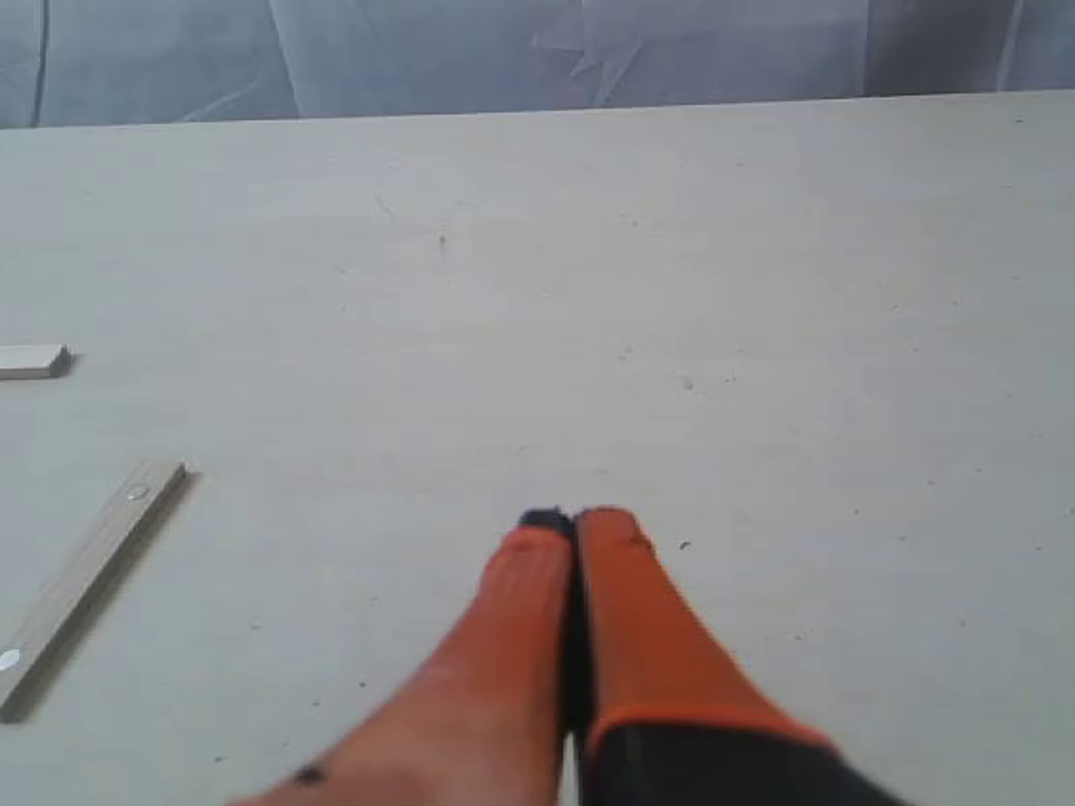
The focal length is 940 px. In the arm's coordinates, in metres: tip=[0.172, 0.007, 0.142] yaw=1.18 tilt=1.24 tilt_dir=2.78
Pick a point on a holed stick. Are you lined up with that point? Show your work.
Holed stick: at (81, 589)
Where the gripper would land if it went straight down: below the image
Offset right in the image: about -0.186 m
Offset up in the image: about 0.129 m
Image right, in the arm's axes = (cos(yaw), sin(yaw)) = (cos(1.18), sin(1.18)) = (0.381, 0.925)
Image up, in the arm's axes = (-sin(yaw), cos(yaw)) = (-0.925, 0.381)
Move = offset right * image right + offset up * image up = -0.186 * (0.381, 0.925) + 0.129 * (-0.925, 0.381) = (-0.190, -0.123) m
Goal = tip + move = (0.172, 0.007) + (-0.190, -0.123) = (-0.018, -0.116) m
Length of the move = sqrt((-0.190)^2 + (-0.123)^2) = 0.226 m
Lined up (within 0.02 m)? 0.226 >= 0.02, so no
